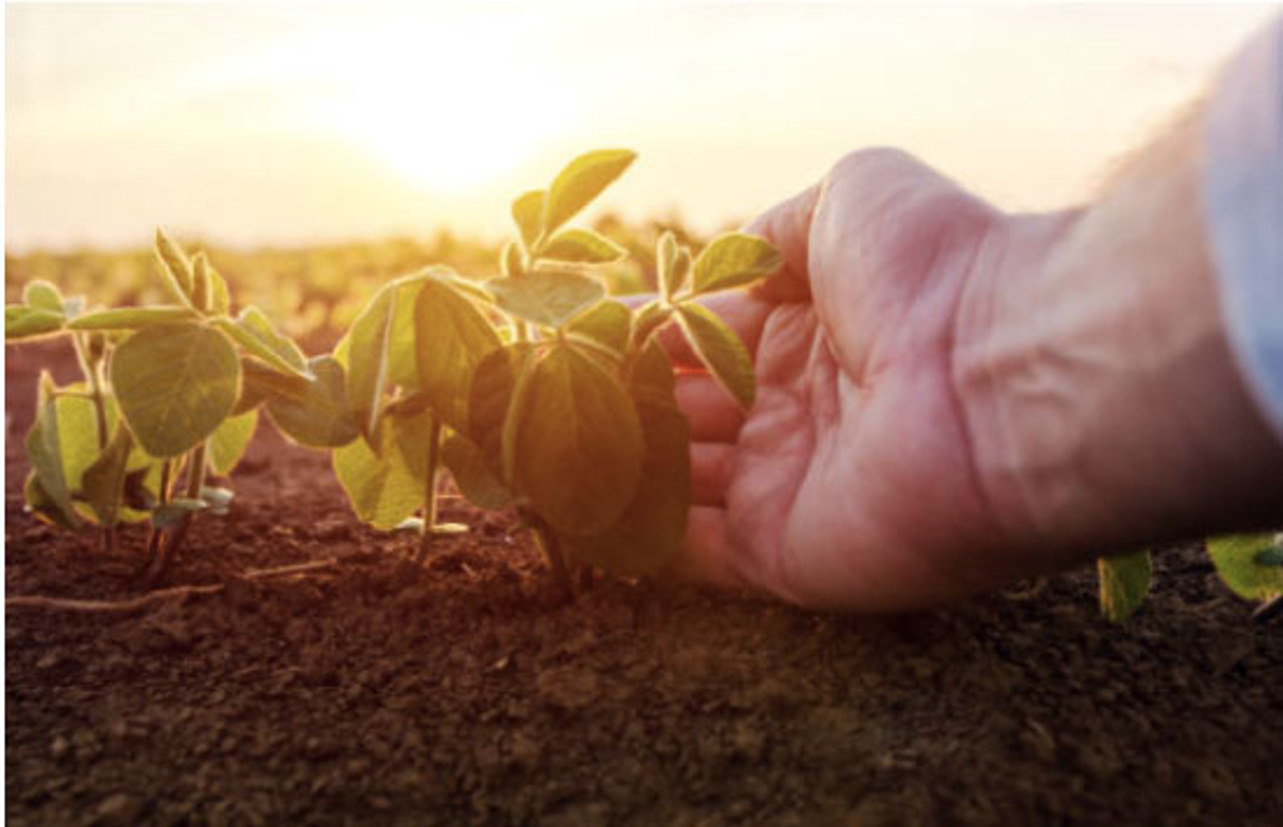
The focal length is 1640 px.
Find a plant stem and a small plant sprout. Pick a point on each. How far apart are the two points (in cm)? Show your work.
Plant stem: pixel (431, 494), depth ≈ 43.4 cm
Small plant sprout: pixel (146, 405), depth ≈ 39.2 cm
Offset in the image plane ≈ 6.7 cm
Depth offset = 43.4 − 39.2 = 4.2 cm
Distance = √(offset in the image plane² + depth offset²) = √(6.7² + 4.2²) = 7.9 cm
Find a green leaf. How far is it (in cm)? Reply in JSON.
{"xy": [576, 442], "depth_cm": 39.2}
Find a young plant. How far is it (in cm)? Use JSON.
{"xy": [545, 384], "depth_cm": 39.3}
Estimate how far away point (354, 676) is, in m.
0.406
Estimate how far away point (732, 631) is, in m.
0.415
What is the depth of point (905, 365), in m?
0.388
